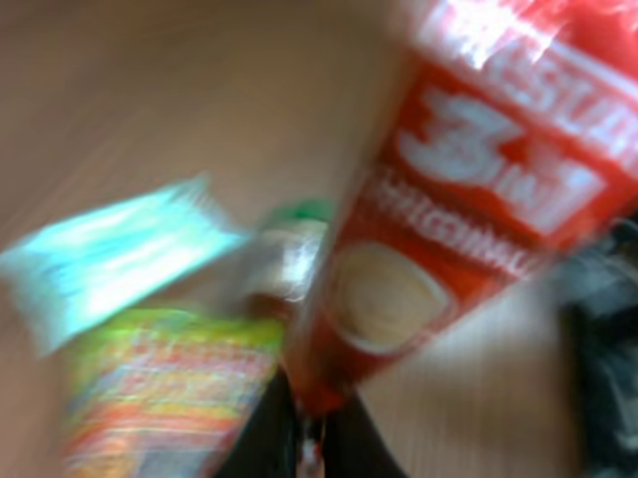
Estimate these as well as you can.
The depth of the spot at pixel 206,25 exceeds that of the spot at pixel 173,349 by 23.0 cm.
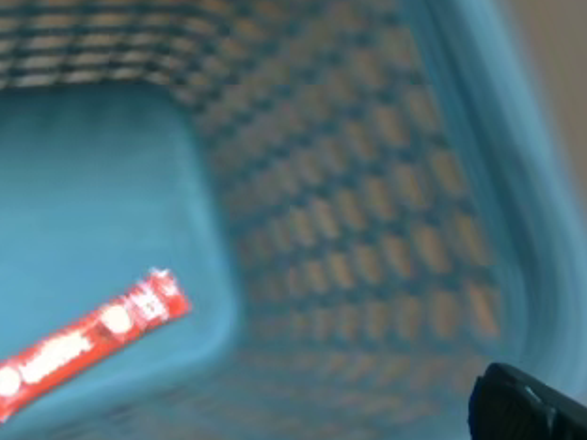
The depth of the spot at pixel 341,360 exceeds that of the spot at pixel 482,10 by 5.6 cm.
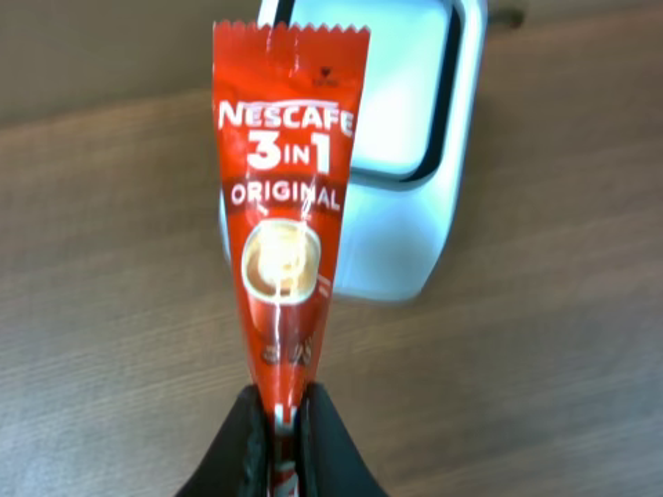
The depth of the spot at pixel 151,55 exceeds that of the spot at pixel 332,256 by 15.0 cm.
